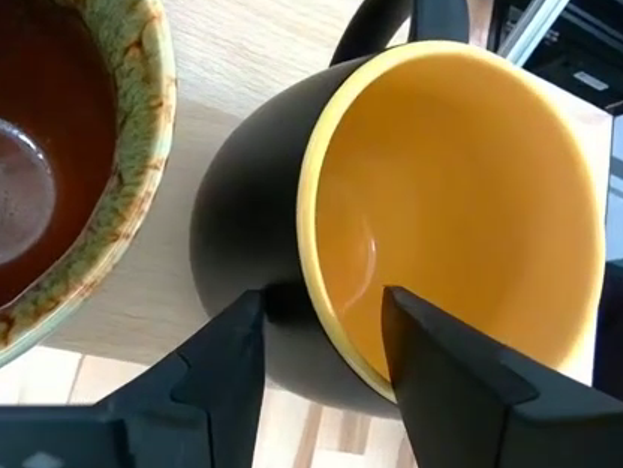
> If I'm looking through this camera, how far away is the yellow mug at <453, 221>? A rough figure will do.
17 cm
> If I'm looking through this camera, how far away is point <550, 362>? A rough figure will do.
13 cm
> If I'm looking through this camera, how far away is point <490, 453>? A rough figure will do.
6 cm
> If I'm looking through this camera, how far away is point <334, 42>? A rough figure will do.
23 cm
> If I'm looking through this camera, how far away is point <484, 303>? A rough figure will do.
16 cm
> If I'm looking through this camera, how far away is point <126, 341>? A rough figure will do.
18 cm
